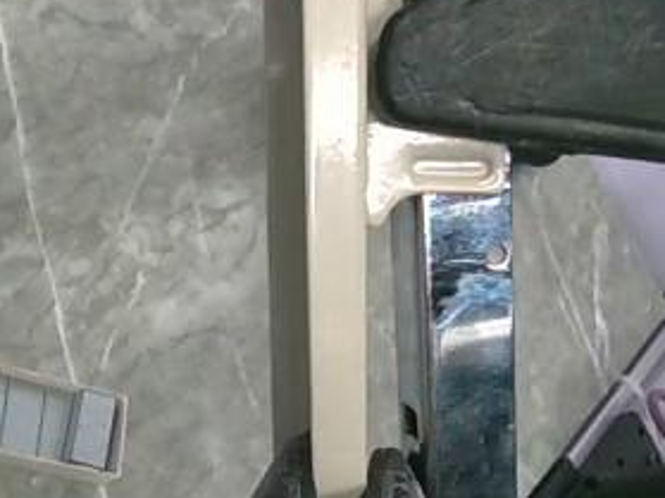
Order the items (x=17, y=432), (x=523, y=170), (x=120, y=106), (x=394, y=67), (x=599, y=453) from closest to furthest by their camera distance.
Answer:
1. (x=394, y=67)
2. (x=17, y=432)
3. (x=120, y=106)
4. (x=599, y=453)
5. (x=523, y=170)

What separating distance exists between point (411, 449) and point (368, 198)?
1.53 inches

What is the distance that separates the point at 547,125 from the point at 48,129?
286 millimetres

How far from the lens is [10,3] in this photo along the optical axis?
0.383m

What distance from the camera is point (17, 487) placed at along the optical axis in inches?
11.90

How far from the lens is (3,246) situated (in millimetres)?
336

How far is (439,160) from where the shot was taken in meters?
0.127

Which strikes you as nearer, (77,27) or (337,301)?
(337,301)

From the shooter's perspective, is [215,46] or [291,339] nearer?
[291,339]

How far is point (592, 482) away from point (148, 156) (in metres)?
0.296

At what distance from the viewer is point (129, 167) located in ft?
1.279

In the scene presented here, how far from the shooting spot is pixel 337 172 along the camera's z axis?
117 mm

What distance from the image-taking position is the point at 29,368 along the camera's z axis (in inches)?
12.68

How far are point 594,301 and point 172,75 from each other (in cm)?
32.8

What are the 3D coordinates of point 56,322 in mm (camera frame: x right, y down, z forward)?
(-98, 27, 337)

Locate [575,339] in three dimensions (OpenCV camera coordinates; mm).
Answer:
(154, 57, 579)

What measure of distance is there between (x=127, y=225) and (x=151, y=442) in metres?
0.088

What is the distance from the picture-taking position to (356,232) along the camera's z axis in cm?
11.9

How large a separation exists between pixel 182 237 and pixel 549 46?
0.951 feet

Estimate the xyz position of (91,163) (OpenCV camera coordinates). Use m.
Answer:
(-0.094, -0.033, 0.378)

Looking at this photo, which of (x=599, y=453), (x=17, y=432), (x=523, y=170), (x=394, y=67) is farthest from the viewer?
(x=523, y=170)

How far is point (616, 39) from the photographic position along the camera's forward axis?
0.392 ft
